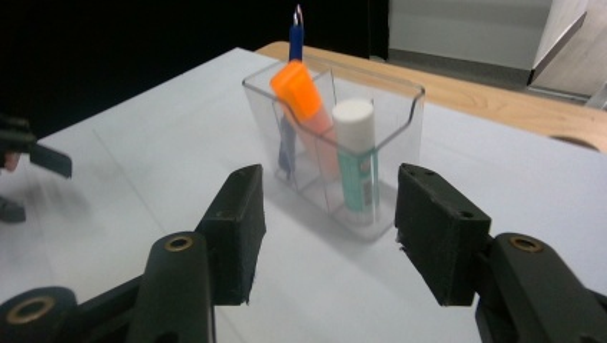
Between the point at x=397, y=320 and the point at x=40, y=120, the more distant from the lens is the point at x=40, y=120.
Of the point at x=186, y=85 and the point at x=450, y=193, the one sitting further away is the point at x=186, y=85.
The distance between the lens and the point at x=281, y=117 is 225 mm.
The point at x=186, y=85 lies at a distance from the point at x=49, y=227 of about 296 mm.
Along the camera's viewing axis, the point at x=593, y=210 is 219 mm out.
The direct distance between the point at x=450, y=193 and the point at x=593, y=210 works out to 217 mm.
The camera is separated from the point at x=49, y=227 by 315 mm.
